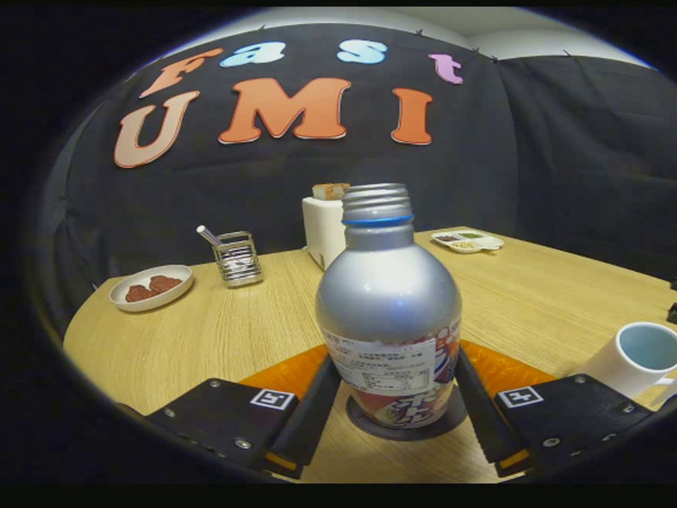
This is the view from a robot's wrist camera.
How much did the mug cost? Can't tell from the photo
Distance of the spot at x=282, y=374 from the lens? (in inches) Estimated at 4.1 in.
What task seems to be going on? Gripping or placing a bottle
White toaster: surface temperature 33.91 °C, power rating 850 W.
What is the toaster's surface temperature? The toaster's surface temperature is 33.91 °C.
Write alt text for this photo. A two-fingered gripper around a silver bottle on a wooden table, with colorful letters on a dark curtain behind.
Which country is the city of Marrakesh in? Marrakesh is in Morocco.
